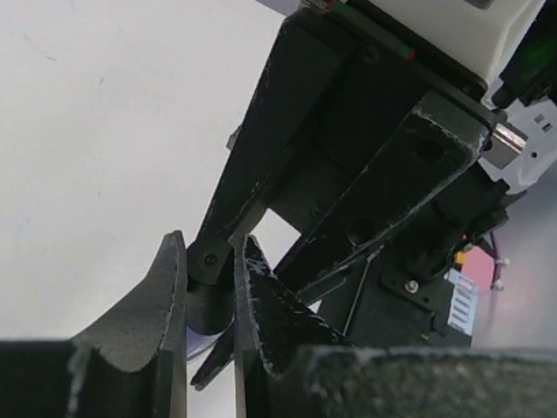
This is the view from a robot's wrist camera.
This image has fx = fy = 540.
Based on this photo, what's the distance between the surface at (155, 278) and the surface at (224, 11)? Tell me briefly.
Straight line: 72.1 centimeters.

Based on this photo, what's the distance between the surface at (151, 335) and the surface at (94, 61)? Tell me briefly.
Straight line: 62.9 centimeters.

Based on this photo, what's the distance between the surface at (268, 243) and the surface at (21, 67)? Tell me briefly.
Straight line: 35.7 centimeters.

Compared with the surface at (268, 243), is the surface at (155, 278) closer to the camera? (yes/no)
yes

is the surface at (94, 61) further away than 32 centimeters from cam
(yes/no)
yes

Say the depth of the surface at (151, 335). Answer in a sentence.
Its depth is about 8.0 centimeters.

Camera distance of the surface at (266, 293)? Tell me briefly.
10.1 centimeters or so.

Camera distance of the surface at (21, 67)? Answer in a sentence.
The camera is 59.6 centimeters from the surface at (21, 67).

